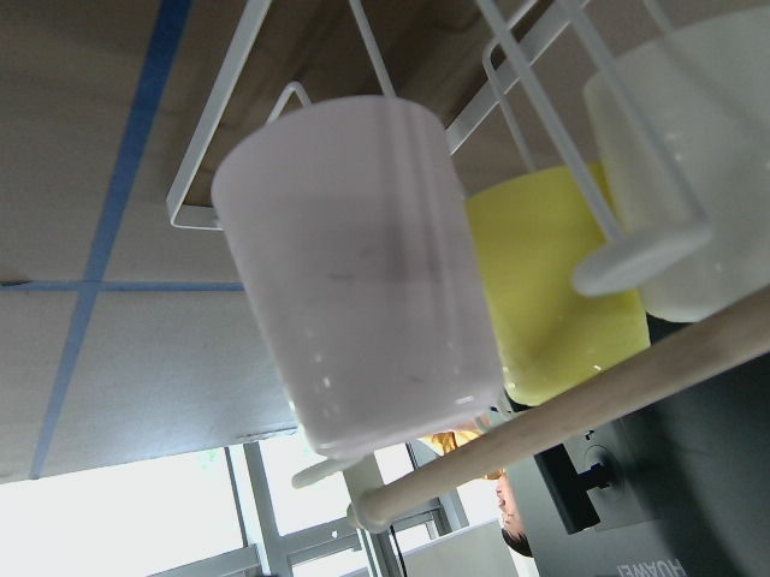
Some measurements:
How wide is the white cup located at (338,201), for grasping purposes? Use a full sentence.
The real-world width of the white cup located at (338,201) is close to 0.062m.
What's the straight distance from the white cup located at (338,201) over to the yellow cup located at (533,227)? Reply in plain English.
Straight-line distance, the white cup located at (338,201) to the yellow cup located at (533,227): 0.093m.
